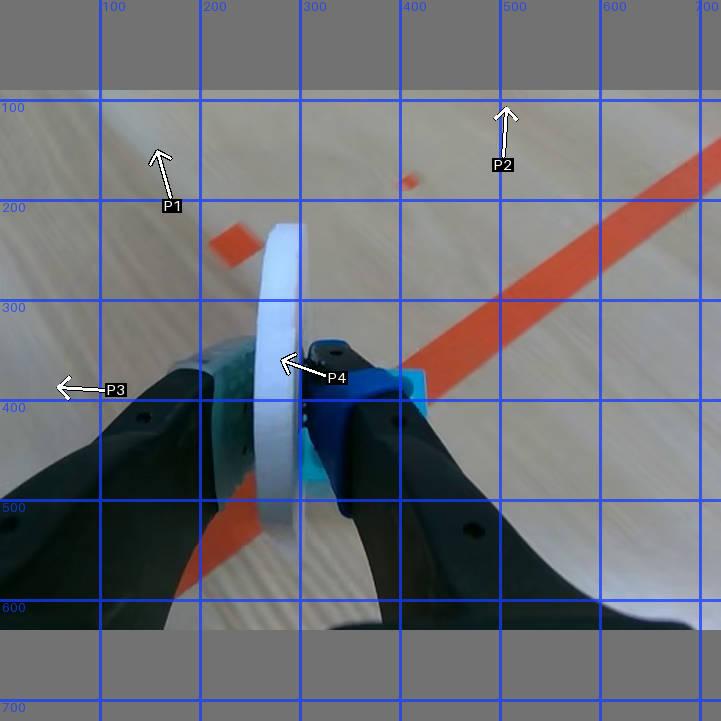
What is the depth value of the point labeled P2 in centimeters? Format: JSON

{"result_cm": 29.0}

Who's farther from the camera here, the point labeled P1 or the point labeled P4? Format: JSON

{"result": "point labeled P1"}

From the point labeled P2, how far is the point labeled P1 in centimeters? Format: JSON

{"result_cm": 18.6}

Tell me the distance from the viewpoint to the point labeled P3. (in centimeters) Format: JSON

{"result_cm": 20.0}

